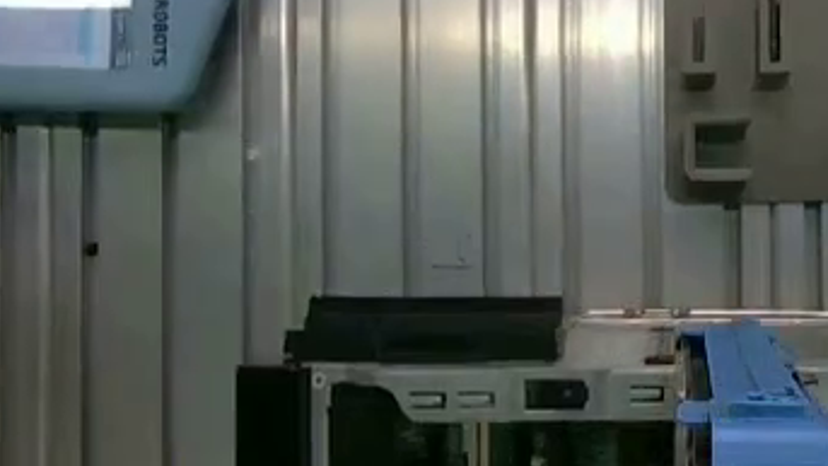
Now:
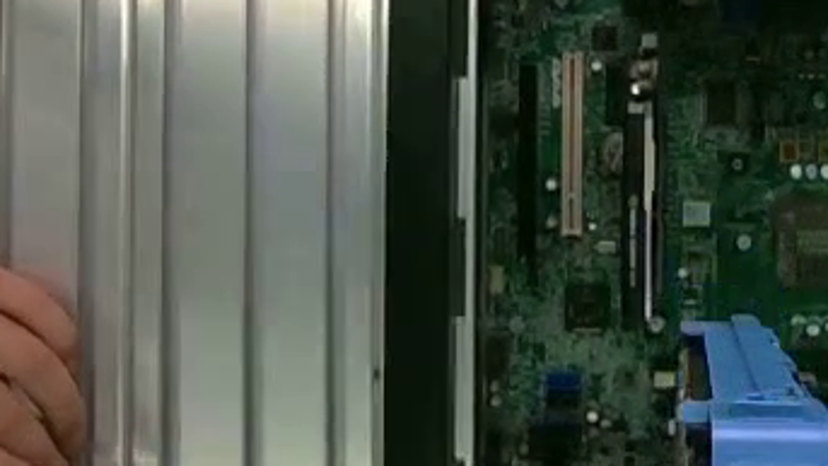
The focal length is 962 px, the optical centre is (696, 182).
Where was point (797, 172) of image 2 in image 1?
out of view
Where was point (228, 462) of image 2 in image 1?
out of view
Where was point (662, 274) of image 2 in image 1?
out of view
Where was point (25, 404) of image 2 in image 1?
out of view
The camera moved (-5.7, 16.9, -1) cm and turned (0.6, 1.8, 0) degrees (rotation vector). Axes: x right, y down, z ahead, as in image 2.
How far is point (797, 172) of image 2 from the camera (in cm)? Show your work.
Match in image 1: out of view, so can't triangulate
Depth by eye ≈ 45.7 cm
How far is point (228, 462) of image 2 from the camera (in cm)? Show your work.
Match in image 1: out of view, so can't triangulate
Depth by eye ≈ 46.1 cm
